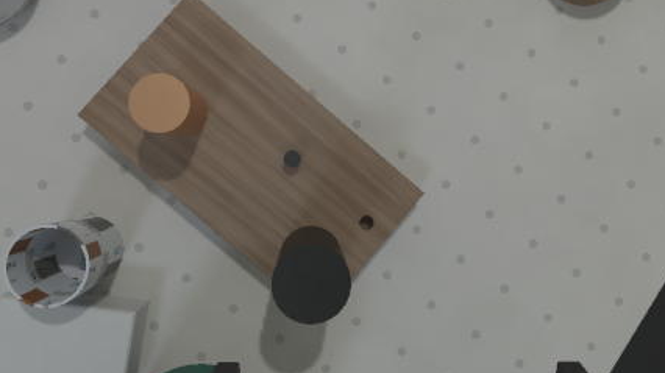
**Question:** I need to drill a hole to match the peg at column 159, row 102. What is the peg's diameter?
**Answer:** ~3 cm

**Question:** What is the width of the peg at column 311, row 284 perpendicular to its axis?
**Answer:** ~3 cm

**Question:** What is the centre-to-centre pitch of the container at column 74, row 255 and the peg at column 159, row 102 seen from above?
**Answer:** ~9 cm

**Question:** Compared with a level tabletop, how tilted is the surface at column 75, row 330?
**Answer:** ~0°

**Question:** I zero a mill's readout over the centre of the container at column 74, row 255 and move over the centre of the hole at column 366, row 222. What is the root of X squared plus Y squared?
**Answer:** ~15 cm

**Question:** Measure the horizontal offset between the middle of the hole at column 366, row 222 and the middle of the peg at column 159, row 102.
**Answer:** ~11 cm

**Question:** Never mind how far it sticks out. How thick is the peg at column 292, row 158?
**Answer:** ~1 cm

